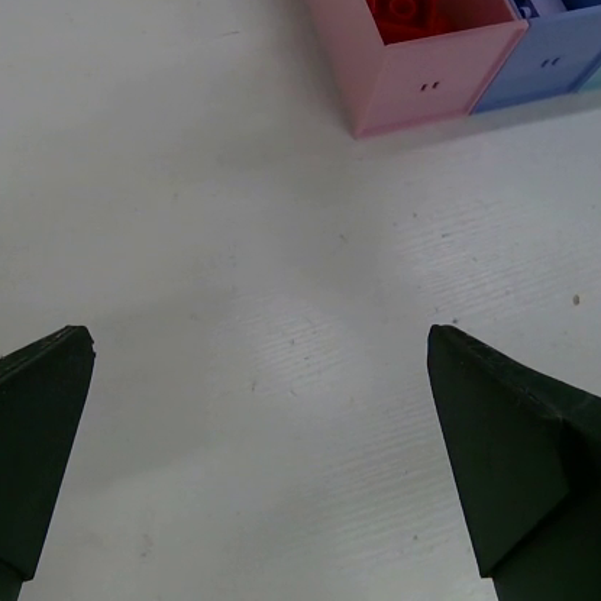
- The pink bin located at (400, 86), left of the hand or right of it? Tell me briefly.
- Hmm, right.
- What is the remaining forward travel for the fingers to reach the pink bin? Answer in metres. Tell me briefly.
- 0.178 metres in the pointing direction.
